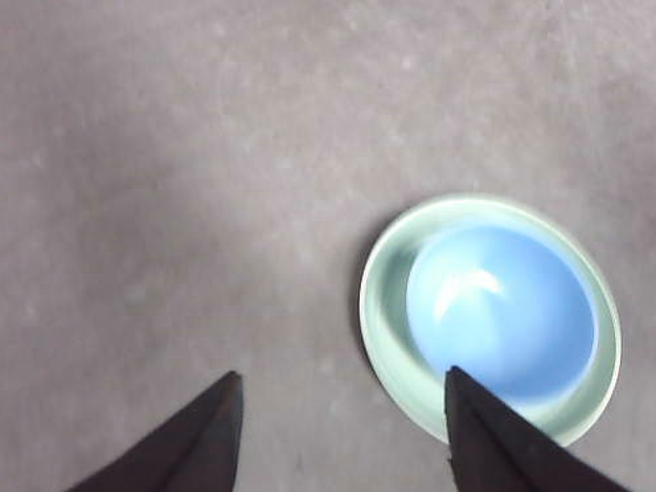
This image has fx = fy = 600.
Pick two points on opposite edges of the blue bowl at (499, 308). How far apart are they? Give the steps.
Physical size ≈ 13.6 cm
Edges: (410, 273), (594, 348)
Size in pixels = sqrt((594 - 410)^2 + (348 - 273)^2) = 199 px
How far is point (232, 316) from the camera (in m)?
0.439
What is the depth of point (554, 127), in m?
0.572
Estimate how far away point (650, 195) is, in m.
0.555
